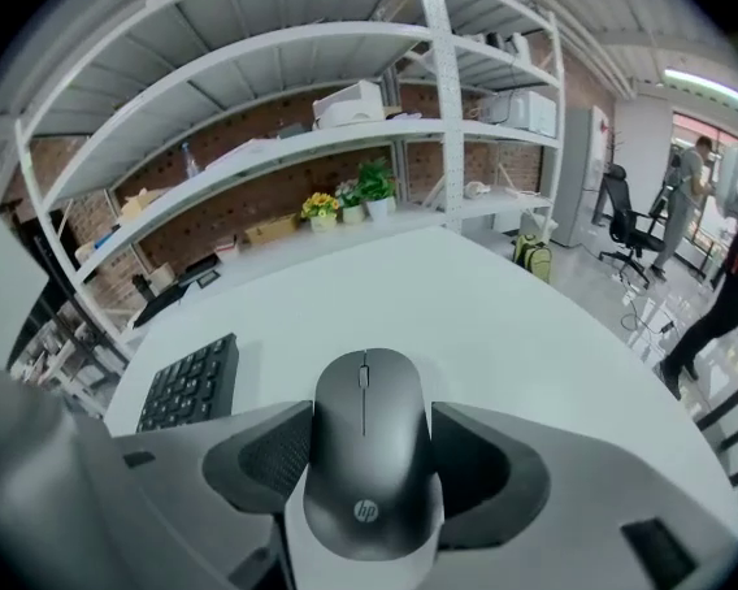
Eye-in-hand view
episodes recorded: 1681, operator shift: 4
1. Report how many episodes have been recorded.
1681 episodes have been recorded.
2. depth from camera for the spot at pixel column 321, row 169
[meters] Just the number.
1.183
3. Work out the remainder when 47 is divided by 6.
The remainder is 5.
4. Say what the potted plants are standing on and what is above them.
The potted plants stand on a low white shelf, with another shelf of the same unit above them.
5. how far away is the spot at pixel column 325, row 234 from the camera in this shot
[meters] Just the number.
0.946
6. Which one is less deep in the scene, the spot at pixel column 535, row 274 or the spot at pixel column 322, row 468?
spot at pixel column 322, row 468
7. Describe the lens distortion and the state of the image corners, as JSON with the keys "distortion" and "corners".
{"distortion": "strong fisheye curvature", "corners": "darkened"}
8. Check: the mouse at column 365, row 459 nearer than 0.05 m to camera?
no
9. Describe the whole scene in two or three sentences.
A gripper holds a dark HP computer mouse over a white table, with a black keyboard to the left. Behind the table are white metal shelves with potted plants and assorted items against a brick wall. On the right, people are in a room with a shiny floor, a black office chair and a green and black bag.
